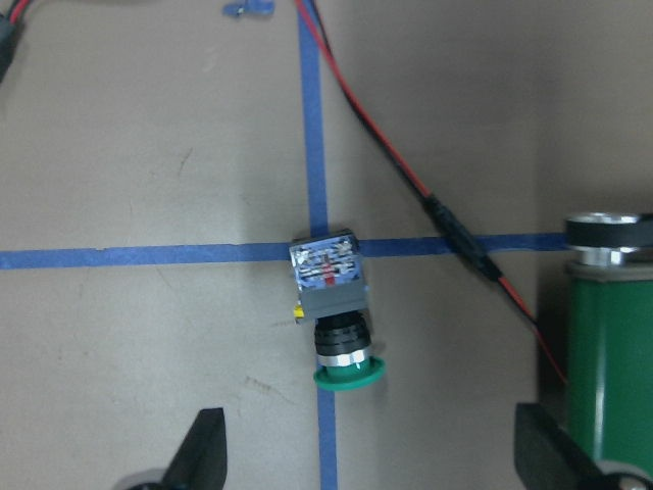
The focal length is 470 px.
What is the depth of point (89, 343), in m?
0.26
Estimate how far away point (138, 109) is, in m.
0.25
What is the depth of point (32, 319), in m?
0.26
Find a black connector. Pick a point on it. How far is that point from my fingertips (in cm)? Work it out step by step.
Where the fingertips would meet: pixel (366, 416), depth ~ 16.0 cm
Black connector: pixel (463, 242), depth ~ 25.7 cm
Ahead = object depth - fingertip depth = 25.7 - 16.0 = 9.7 cm
Right of the fingertips ~ 6.0 cm
Down from the fingertips ~ -6.0 cm
Distance = sqrt(ahead**2 + right**2 + down**2) = sqrt(9.7**2 + 6.0**2 + (-6.0)**2) = 12.9 cm
